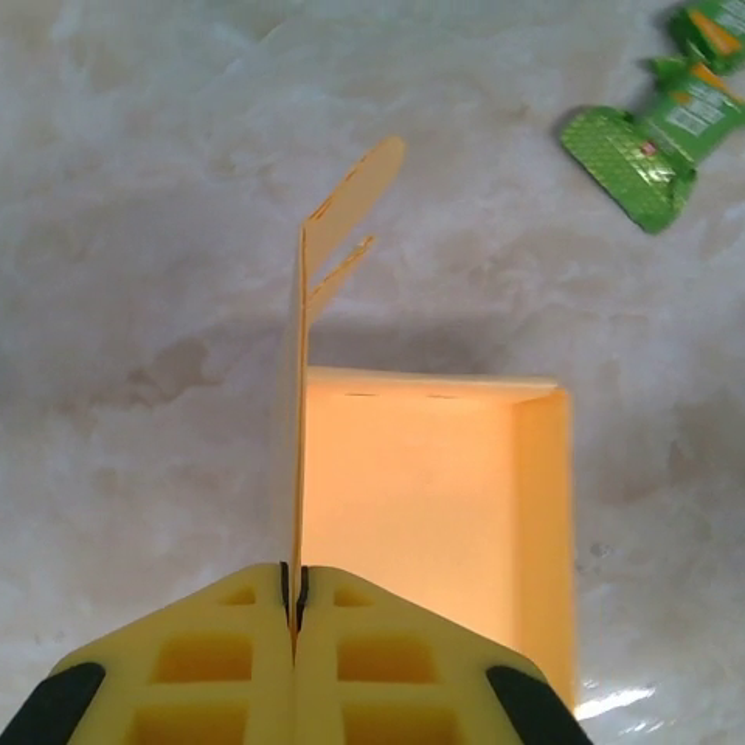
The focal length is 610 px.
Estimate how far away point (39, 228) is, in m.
0.31
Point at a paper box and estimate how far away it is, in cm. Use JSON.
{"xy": [422, 485], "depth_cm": 25.9}
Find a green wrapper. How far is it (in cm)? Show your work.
Pixel: (644, 155)
Edge pixels: (605, 190), (708, 70)
Size in pixels = √((708 − 605)² + (190 − 70)²) = 158 px
Real size ≈ 7.2 cm
Depth = focal length × real size ÷ size in pixels = 610 × 7.2 ÷ 158 = 27.8 cm
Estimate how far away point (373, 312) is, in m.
0.29
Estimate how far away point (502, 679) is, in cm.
6.0
